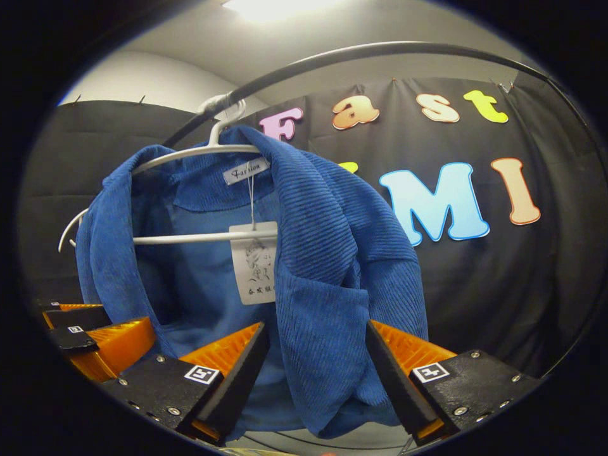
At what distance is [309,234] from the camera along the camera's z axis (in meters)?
0.155

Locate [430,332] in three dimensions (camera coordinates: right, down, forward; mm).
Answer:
(448, 428, 533)

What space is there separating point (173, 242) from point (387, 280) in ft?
0.721

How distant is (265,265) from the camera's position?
19.2 centimetres

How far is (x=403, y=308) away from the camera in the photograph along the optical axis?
170 millimetres

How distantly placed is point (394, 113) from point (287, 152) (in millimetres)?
832

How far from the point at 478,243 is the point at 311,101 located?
42.71 inches

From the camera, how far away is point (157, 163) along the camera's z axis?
16.1cm

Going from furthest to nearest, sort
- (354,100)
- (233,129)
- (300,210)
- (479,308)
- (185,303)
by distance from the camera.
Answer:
1. (354,100)
2. (479,308)
3. (185,303)
4. (233,129)
5. (300,210)

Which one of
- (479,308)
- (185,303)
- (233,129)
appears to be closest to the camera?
(233,129)

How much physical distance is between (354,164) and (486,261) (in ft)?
2.141

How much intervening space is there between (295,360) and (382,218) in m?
0.176

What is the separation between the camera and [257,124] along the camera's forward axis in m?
1.027

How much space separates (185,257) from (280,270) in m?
0.126

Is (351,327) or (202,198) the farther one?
(202,198)

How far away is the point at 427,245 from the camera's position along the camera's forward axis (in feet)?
1.909

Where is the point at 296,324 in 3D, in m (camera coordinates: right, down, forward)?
(-0.008, 0.091, 0.152)

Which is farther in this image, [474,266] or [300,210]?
[474,266]

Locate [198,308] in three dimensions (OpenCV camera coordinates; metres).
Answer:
(-0.133, 0.111, 0.211)

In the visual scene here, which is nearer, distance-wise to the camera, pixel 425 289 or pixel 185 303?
pixel 185 303

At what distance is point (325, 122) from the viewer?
2.773 feet

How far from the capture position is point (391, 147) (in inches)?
26.95

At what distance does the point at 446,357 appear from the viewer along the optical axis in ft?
0.214
